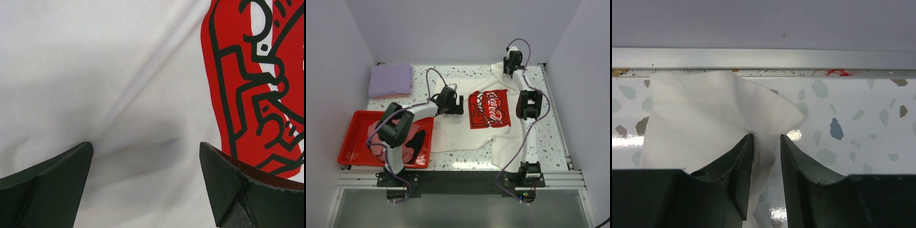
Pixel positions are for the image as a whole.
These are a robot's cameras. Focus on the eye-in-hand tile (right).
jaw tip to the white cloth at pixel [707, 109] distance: 2.2in
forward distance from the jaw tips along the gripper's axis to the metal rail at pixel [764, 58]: 3.5in
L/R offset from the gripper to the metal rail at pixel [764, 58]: left 0.1in
